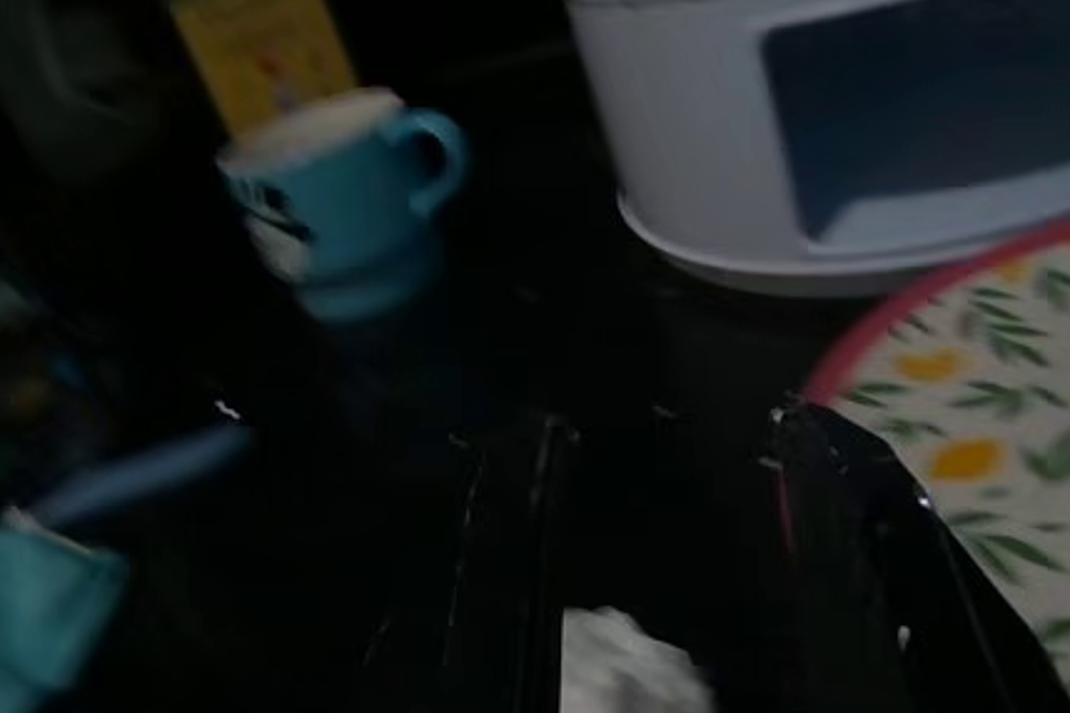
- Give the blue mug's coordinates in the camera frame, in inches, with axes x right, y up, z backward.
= -4.3, 2.0, -17.5
